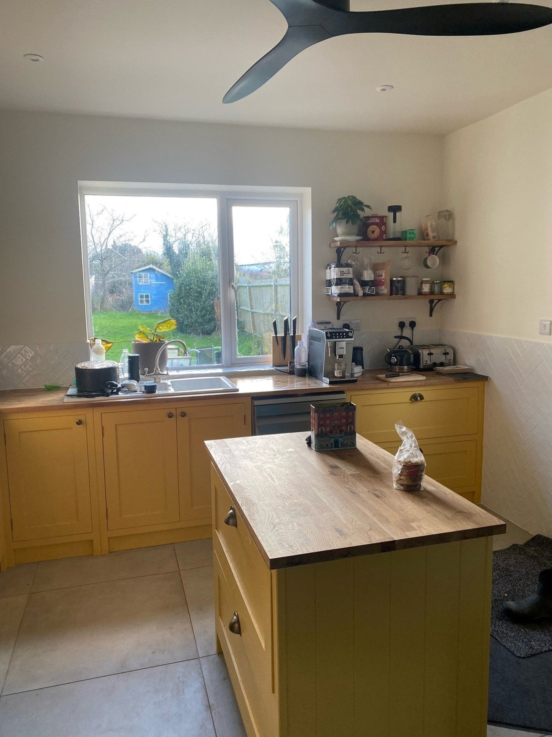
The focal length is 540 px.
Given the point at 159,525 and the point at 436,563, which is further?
the point at 159,525

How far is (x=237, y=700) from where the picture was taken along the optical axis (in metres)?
1.87

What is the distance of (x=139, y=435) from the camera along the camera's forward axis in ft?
9.90

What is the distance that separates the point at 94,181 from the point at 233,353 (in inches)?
56.8

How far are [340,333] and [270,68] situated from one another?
1788 mm

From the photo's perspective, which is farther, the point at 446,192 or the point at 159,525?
the point at 446,192

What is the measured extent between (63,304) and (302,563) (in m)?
2.68

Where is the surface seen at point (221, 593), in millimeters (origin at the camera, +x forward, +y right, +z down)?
(2064, -211, 865)

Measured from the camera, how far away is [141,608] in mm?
2547

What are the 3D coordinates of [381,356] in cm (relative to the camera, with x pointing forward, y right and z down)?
(398, 78, -9)

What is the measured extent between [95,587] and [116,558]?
0.30 metres

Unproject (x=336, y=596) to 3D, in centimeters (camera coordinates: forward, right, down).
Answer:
(129, 15, 55)

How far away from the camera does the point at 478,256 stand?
3.62 meters

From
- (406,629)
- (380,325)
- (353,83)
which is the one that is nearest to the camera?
(406,629)

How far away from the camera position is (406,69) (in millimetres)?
2639

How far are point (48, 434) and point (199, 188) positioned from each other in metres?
1.88

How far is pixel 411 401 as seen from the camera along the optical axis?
3.44m

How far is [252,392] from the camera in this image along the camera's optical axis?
313 cm

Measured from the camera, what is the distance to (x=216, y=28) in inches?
87.2

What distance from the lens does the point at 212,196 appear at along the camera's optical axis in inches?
146

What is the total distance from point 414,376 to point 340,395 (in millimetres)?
583

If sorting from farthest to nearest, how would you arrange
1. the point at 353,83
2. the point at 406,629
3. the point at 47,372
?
the point at 47,372 > the point at 353,83 > the point at 406,629

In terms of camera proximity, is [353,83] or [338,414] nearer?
[338,414]
